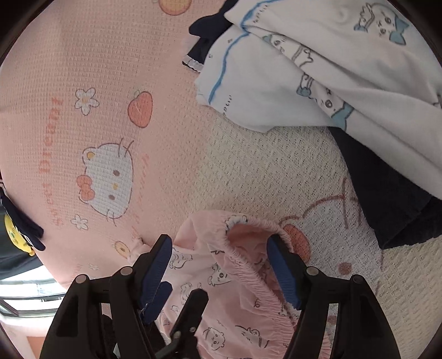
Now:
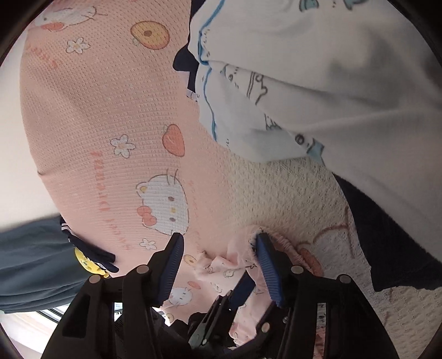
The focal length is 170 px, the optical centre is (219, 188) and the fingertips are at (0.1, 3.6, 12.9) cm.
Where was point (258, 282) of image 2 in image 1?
[225, 270]
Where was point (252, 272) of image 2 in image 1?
[218, 259]
